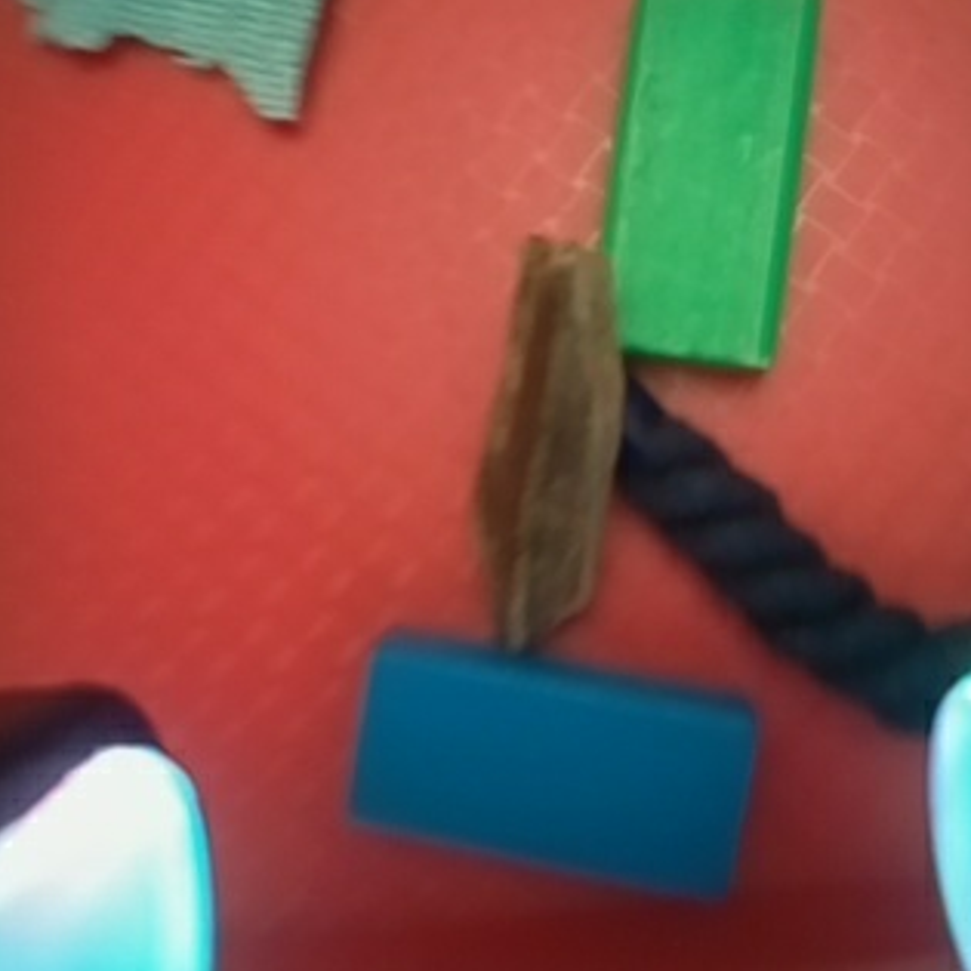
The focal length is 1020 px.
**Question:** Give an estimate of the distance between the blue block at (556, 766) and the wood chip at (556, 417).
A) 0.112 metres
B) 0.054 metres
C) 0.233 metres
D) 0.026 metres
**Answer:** B

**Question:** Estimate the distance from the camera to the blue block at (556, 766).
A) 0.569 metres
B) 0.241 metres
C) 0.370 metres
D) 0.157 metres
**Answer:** D

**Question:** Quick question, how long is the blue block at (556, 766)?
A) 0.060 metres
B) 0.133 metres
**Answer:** A

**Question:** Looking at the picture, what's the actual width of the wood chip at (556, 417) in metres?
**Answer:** 0.020 metres.

